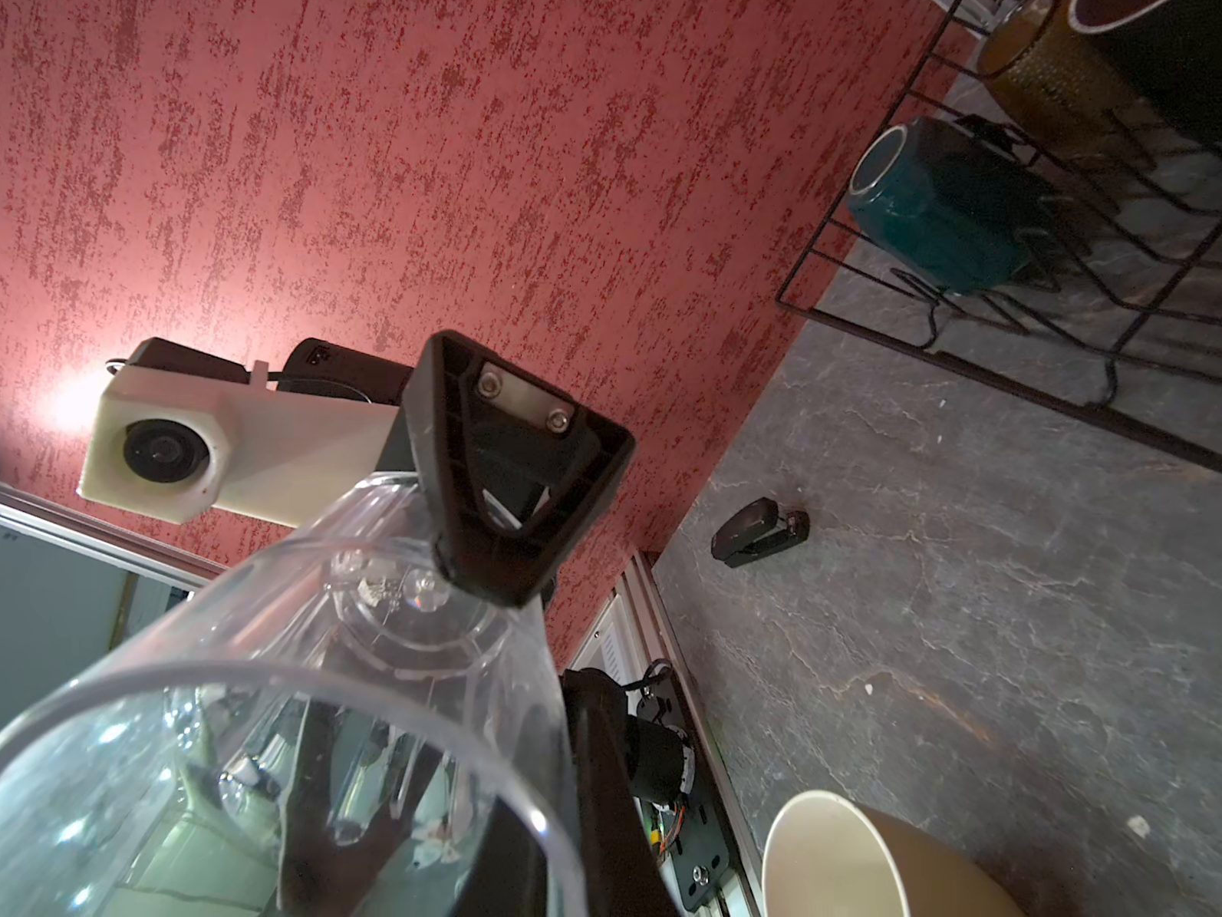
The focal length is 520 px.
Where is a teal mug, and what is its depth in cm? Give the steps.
Location: (940, 199)
Edges: (867, 150), (1030, 260)
Apparent size = sqrt((1030 - 867)**2 + (260 - 150)**2) = 197 px
Physical size ~ 13.0 cm
Distance from the camera = focal length * physical size / apparent size = 520 * 13.0 / 197 = 34.3 cm
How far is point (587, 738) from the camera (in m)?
0.084
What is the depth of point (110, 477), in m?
0.142
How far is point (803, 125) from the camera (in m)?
0.604
